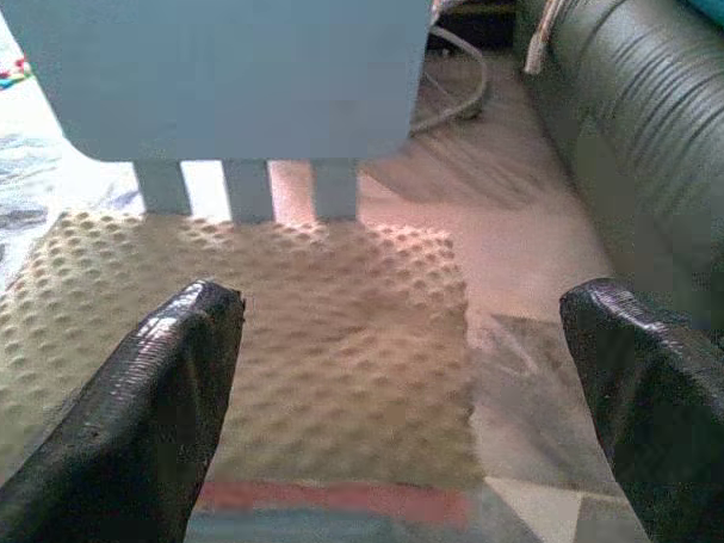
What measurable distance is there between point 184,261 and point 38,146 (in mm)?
1261

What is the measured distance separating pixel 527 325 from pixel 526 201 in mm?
373

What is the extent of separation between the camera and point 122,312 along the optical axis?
419 mm

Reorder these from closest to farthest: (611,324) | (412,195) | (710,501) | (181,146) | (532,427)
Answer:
(710,501) < (611,324) < (181,146) < (532,427) < (412,195)

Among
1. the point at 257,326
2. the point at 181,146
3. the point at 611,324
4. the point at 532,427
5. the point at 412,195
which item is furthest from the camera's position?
the point at 412,195

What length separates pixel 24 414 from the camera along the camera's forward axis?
0.36 m

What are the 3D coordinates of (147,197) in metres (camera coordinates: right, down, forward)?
(-0.230, -0.080, 0.525)

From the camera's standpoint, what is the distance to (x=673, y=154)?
671 mm

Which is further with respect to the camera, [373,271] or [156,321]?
[373,271]

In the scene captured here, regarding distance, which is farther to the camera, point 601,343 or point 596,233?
point 596,233

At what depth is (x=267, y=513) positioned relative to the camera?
15.75 inches

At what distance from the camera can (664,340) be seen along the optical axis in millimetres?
72

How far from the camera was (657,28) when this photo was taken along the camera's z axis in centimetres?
77.5

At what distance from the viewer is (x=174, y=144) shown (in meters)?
0.48

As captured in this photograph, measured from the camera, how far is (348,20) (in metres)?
0.41

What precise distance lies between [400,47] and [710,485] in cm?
42.7

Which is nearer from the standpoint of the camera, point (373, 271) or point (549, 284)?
point (373, 271)

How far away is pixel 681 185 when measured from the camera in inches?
25.65

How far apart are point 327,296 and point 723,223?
1.620ft

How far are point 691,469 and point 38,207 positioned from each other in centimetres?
143.1

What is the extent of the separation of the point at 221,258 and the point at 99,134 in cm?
17.8

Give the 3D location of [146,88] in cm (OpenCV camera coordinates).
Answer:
(-20.1, -17.1, 45.4)

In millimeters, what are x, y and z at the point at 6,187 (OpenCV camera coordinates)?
(-920, -217, 1267)
